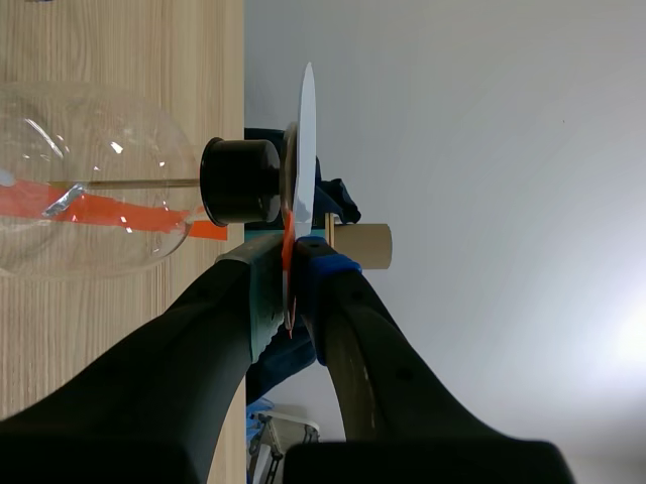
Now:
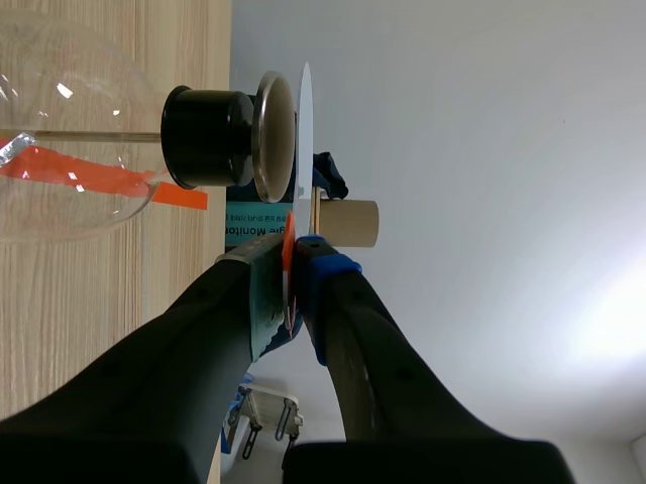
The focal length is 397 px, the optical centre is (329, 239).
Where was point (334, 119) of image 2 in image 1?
[343, 146]
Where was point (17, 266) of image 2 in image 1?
[67, 301]
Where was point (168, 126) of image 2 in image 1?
[205, 173]
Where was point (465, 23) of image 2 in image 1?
[465, 49]
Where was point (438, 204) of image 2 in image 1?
[449, 223]
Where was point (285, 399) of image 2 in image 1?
[305, 426]
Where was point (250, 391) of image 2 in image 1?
[271, 419]
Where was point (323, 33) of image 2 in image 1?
[328, 66]
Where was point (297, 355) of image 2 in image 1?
[316, 380]
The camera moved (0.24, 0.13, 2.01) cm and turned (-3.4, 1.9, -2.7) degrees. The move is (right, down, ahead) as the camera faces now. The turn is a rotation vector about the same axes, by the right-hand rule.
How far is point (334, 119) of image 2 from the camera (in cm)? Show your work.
Match in image 1: (343, 146)
Lens distortion: small
Without the rotation = (343, 146) rotated by (3.4, -1.9, 2.7) degrees = (335, 121)
Shift in y = 121 − 119 = 2 px, too small to triangulate
Depth by eye ≈ 104.6 cm
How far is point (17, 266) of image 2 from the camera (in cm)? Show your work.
Match in image 1: (67, 301)
Lens distortion: small
Without the rotation = (67, 301) rotated by (3.4, -1.9, 2.7) degrees = (47, 265)
Shift in x = 47 − 17 = 30 px
Pixels from centre = 47 − 329 = -282 px
Depth = (focal length × move right − pixels from centre × move ahead) ÷ shift = (397 × 0.24 − (-282) × 2.01) ÷ 30 = (95.28 − (-566.82)) ÷ 30 = 662.1 ÷ 30 = 22.1 cm
